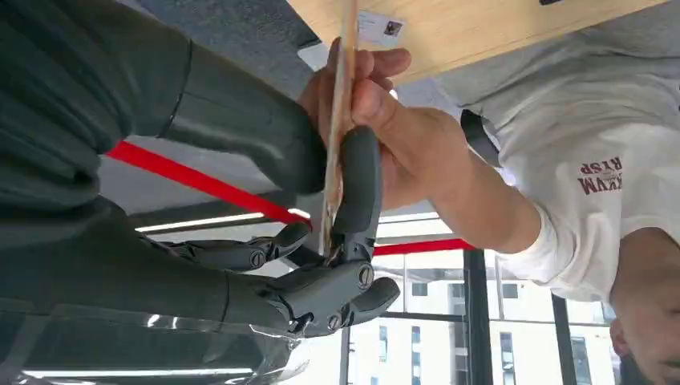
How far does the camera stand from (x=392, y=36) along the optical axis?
52.3 cm

